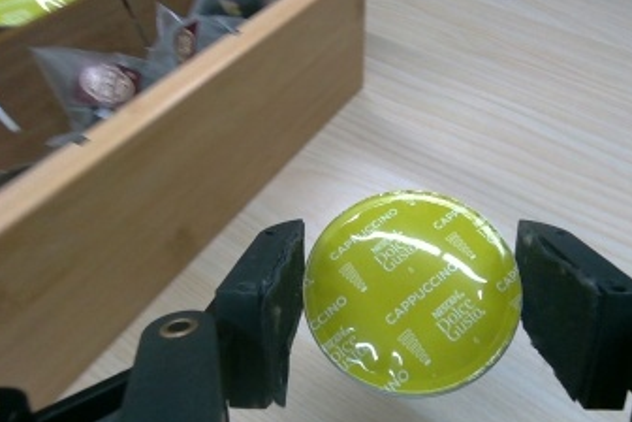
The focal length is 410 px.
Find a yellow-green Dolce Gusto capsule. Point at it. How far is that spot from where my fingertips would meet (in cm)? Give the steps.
Where the fingertips would meet: at (405, 253), depth ~ 11.2 cm
Yellow-green Dolce Gusto capsule: at (412, 294), depth ~ 8.7 cm
Forward = object depth - fingertip depth = 8.7 - 11.2 = -2.5 cm
Right of the fingertips ~ -0.1 cm
Down from the fingertips ~ 0.7 cm
Distance = sqrt(forward**2 + right**2 + down**2) = sqrt((-2.5)**2 + (-0.1)**2 + 0.7**2) = 2.6 cm
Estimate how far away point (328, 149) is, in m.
0.227
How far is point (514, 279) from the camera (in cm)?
8.9
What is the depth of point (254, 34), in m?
0.158
